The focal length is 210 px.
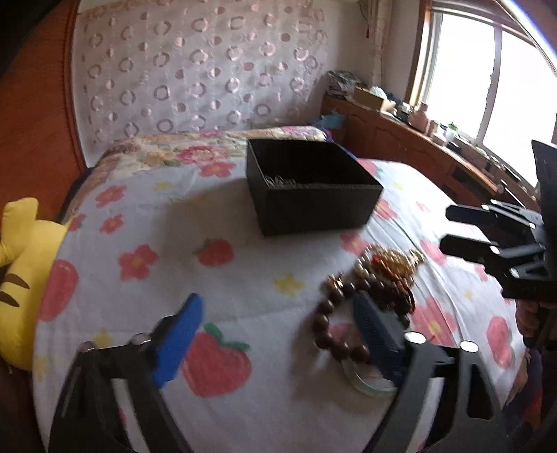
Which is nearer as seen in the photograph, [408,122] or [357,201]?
[357,201]

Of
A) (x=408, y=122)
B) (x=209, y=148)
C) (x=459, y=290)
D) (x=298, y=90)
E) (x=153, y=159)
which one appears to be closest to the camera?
(x=459, y=290)

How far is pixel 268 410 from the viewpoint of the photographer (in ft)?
0.337

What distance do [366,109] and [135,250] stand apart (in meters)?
1.880

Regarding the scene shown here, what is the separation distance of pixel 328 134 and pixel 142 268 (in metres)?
1.456

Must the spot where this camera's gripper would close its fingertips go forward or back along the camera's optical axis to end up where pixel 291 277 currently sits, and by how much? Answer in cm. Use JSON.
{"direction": "forward", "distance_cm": 5.1}

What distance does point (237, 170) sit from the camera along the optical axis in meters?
0.304

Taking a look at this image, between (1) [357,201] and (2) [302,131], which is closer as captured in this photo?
(1) [357,201]

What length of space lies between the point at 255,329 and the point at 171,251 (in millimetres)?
107

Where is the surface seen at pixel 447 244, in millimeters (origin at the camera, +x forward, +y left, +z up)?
(128, -131, -6)

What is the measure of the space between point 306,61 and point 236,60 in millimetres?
671

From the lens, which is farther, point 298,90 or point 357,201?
point 298,90

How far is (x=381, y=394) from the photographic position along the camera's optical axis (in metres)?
0.110

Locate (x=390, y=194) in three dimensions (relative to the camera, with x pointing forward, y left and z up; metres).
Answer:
(0.314, -0.185, 0.070)

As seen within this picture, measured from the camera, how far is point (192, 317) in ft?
0.303

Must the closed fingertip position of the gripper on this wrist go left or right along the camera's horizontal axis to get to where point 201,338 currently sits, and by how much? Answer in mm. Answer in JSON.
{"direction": "left", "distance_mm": 54}

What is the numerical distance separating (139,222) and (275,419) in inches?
9.07

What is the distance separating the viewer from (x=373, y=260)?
187mm

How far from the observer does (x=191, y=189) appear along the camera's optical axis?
0.852 ft

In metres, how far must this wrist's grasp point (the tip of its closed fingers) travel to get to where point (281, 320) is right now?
0.035

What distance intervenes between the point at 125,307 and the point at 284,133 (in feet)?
4.273

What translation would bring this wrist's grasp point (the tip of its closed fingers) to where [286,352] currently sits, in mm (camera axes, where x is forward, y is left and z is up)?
(4, -6, -45)

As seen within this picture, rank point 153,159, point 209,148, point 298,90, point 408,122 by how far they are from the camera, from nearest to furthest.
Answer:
point 153,159 < point 209,148 < point 408,122 < point 298,90

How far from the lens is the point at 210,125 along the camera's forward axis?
1738mm

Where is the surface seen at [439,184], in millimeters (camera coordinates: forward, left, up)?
(1053, -1032, 337)

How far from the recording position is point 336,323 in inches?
6.02

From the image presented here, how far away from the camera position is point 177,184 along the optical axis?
265mm
